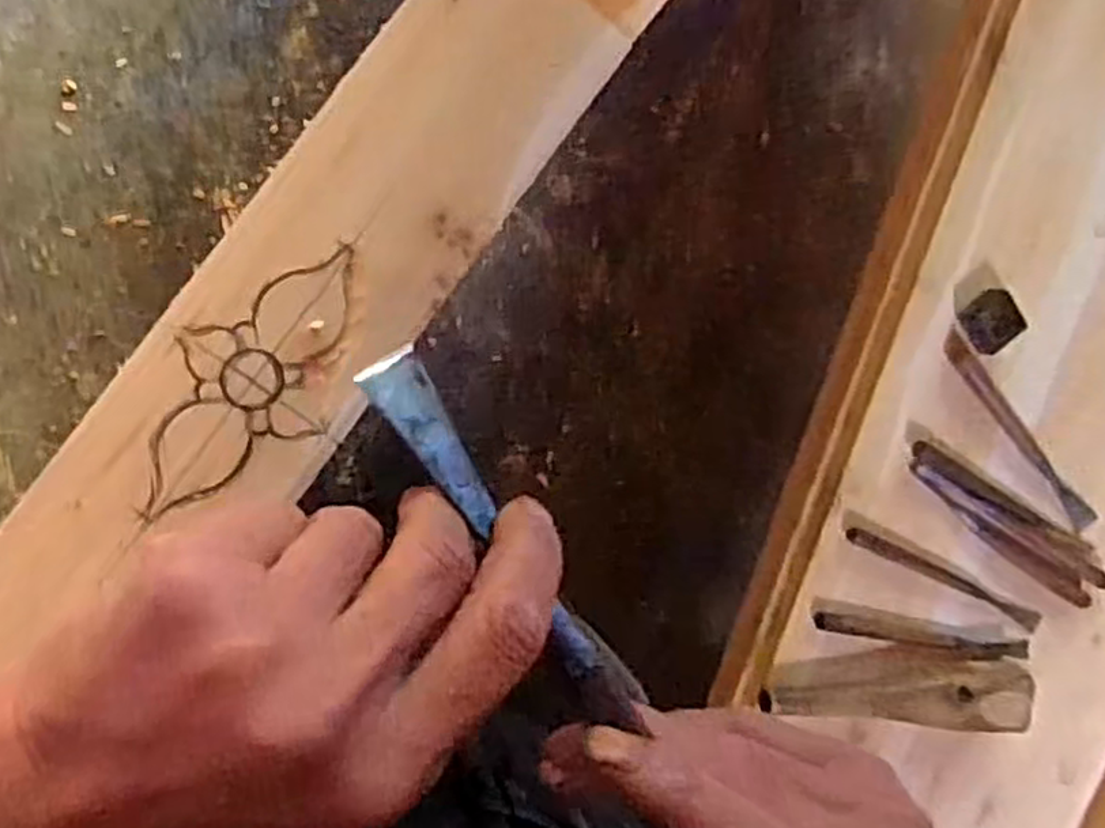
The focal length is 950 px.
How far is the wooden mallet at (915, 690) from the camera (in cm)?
94.1
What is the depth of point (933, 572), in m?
0.946
